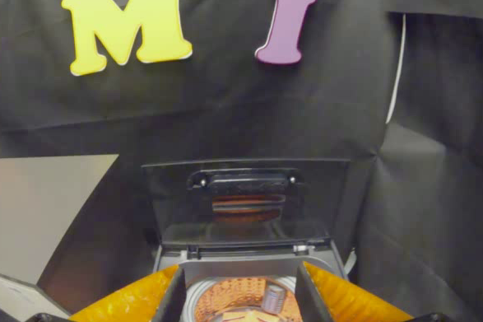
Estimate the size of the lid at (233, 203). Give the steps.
Actual span ≈ 33.8 cm
Edges: (153, 206), (340, 200)
Apparent span = √((340 - 153)² + (206 - 200)²) = 187 px
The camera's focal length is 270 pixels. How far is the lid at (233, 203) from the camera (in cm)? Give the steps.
Distance = focal length × actual span / apparent span = 270 × 33.8 / 187 = 48.8 cm
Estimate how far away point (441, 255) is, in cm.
54.0
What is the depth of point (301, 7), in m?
0.59
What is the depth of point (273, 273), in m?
0.49
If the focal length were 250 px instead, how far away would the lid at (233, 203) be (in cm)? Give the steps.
Distance = focal length × actual span / apparent span = 250 × 33.8 / 187 = 45.2 cm
